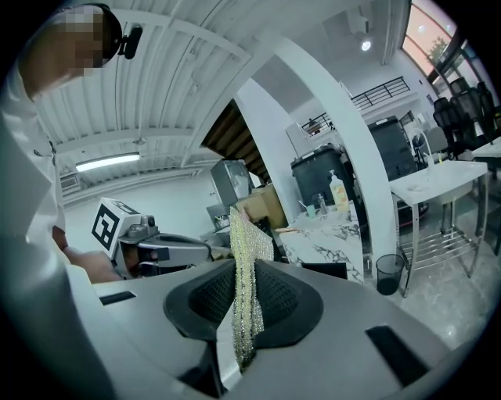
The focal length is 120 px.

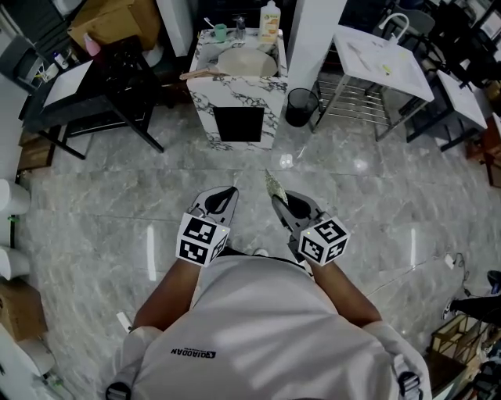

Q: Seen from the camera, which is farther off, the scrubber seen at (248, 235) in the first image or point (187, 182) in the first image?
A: point (187, 182) in the first image
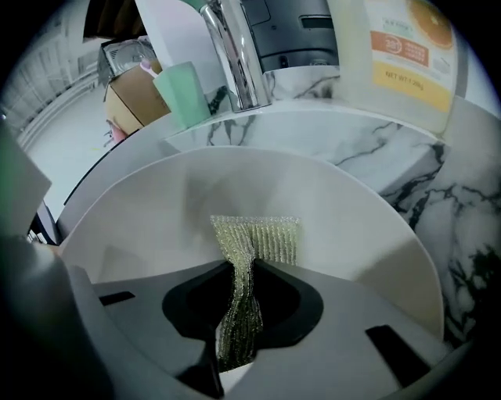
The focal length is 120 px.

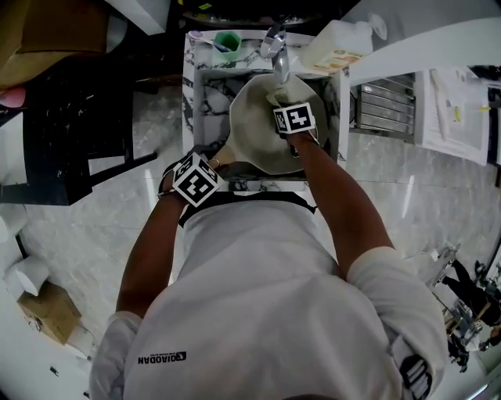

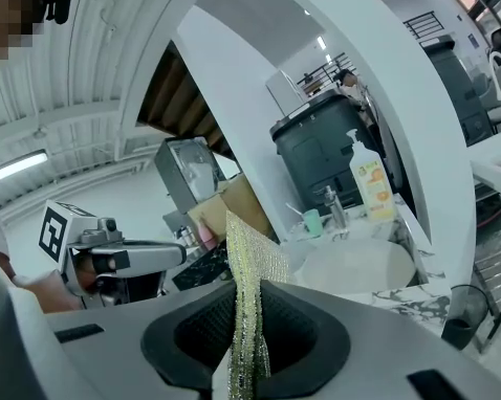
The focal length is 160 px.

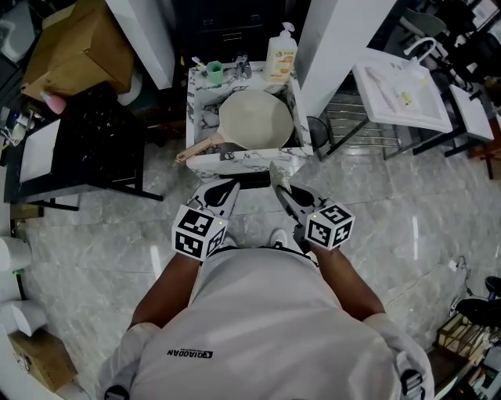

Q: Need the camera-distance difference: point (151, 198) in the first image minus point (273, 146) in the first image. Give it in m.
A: 1.16m
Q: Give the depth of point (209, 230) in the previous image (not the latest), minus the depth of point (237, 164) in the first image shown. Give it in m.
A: -1.09m
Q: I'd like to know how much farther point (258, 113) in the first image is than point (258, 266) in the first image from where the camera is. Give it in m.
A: 1.54m
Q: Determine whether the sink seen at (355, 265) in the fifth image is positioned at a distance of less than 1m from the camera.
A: yes
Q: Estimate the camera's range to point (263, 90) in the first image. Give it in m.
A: 2.33m
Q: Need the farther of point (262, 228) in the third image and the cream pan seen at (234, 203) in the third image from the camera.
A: the cream pan seen at (234, 203) in the third image
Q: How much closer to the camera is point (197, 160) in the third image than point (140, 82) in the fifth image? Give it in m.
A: 1.20m
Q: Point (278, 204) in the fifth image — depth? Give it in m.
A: 1.10m
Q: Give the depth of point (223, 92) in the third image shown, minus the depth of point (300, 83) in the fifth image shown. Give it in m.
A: -4.90m
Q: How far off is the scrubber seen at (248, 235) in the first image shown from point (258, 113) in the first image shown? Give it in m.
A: 2.09m
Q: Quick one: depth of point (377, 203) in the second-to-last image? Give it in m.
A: 0.43m
